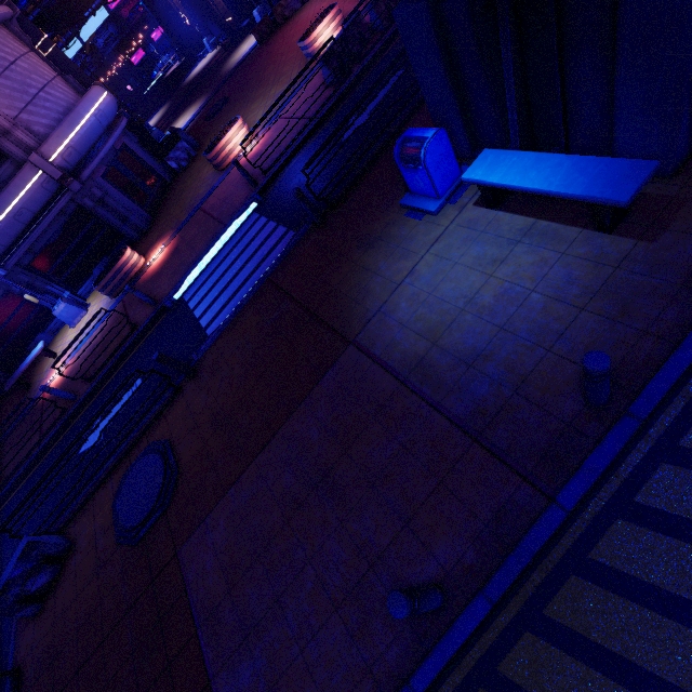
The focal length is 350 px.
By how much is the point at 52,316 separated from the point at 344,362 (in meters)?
18.3

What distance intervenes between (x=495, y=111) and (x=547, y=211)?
2005 mm

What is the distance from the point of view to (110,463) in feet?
29.5

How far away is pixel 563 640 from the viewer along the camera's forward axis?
337 centimetres

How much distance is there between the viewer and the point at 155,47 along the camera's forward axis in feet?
186

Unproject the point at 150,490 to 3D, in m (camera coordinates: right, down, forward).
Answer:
(-4.17, 3.09, 7.40)

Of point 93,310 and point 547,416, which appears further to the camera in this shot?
point 93,310

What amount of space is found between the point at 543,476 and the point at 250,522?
177 inches

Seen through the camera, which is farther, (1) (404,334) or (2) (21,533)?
(2) (21,533)

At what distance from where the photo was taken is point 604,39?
406 cm

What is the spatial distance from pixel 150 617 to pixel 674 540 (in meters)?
7.56

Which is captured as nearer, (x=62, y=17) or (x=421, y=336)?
(x=421, y=336)

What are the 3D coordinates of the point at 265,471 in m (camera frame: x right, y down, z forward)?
(-1.42, 2.22, 6.09)

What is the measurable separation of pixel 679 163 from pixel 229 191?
43.2ft

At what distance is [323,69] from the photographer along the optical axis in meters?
12.5

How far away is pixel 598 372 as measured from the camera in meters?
3.18

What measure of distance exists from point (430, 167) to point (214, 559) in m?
7.78

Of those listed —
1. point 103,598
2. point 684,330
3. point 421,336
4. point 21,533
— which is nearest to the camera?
point 684,330

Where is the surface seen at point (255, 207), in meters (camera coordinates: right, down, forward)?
(-3.11, -4.78, 11.91)

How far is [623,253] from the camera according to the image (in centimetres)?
455

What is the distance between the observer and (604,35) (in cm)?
403

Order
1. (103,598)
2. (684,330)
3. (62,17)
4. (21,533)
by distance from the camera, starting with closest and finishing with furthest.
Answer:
1. (684,330)
2. (103,598)
3. (21,533)
4. (62,17)

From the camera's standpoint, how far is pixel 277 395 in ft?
22.4
